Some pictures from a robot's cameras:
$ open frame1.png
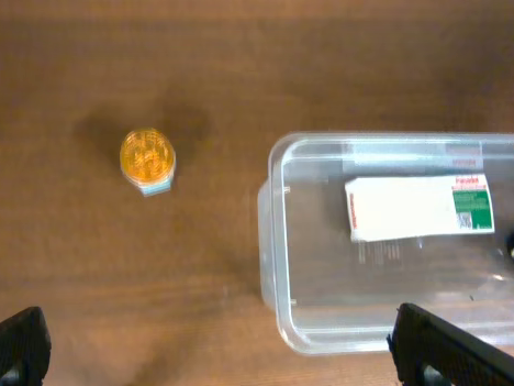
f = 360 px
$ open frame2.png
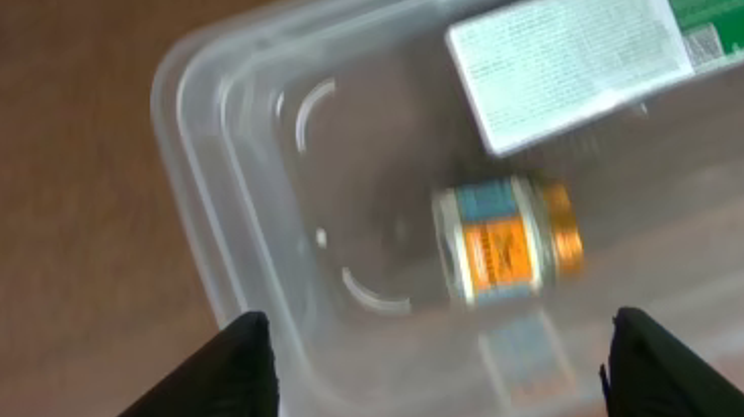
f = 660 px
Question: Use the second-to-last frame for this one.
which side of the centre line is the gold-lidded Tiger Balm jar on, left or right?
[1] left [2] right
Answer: [1] left

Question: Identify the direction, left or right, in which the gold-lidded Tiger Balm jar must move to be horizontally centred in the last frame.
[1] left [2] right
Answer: [1] left

